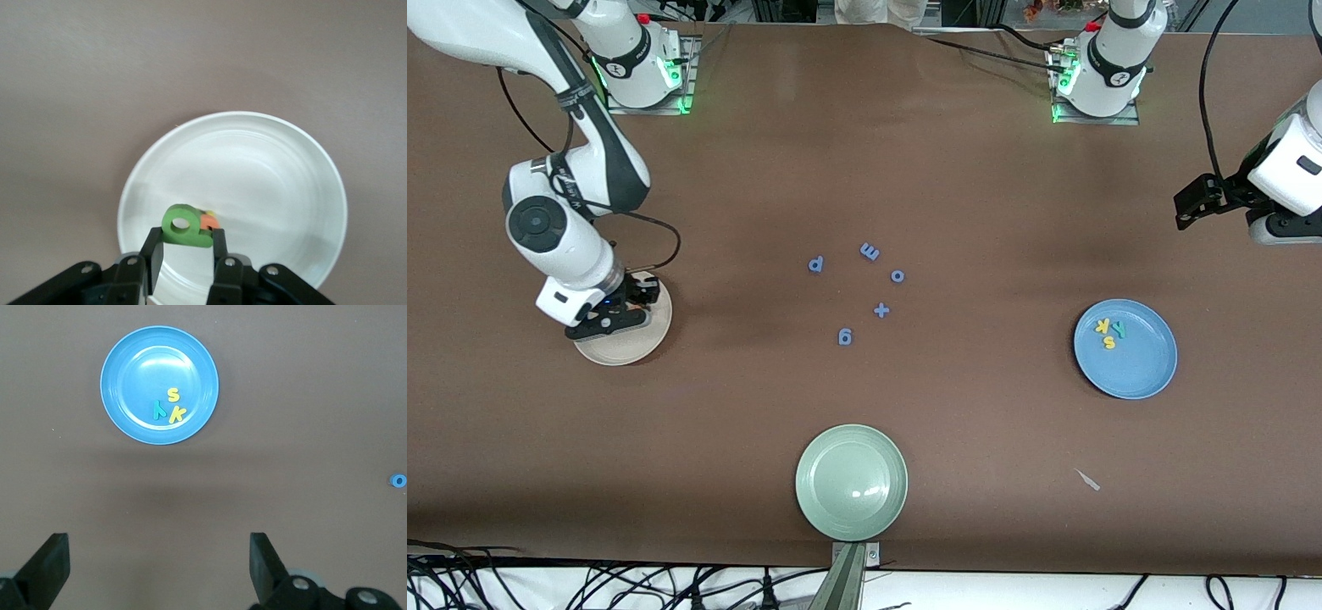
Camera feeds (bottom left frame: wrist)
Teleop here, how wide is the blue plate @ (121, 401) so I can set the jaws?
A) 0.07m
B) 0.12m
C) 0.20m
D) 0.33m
C) 0.20m
